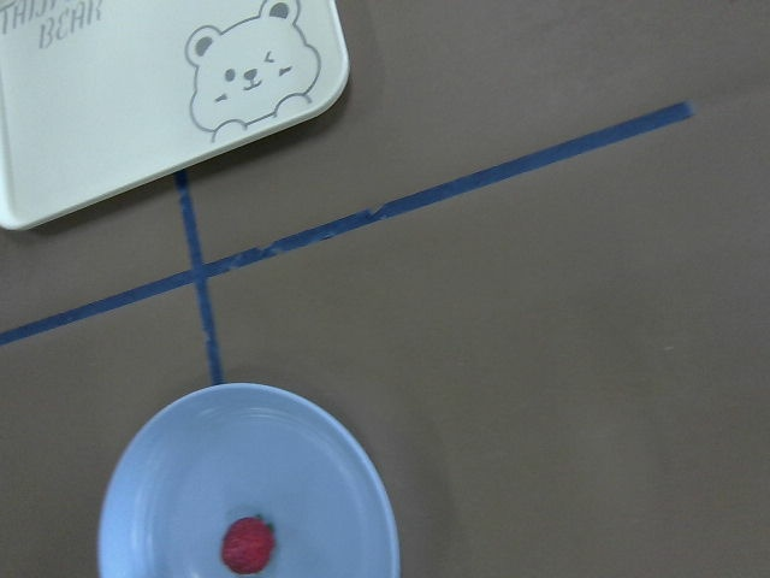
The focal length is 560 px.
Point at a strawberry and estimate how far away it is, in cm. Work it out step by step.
Position in the image: (249, 541)
Opposite edges: (226, 534), (270, 556)
Span in pixels = sqrt((270 - 226)**2 + (556 - 534)**2) = 49 px
Physical span ~ 3.0 cm
Depth = focal length * physical span / span in pixels = 560 * 3.0 / 49 = 34.3 cm
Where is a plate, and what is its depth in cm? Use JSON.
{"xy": [234, 452], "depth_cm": 36.1}
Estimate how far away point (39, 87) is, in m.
0.45
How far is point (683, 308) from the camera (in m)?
0.30
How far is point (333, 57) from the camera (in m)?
0.38
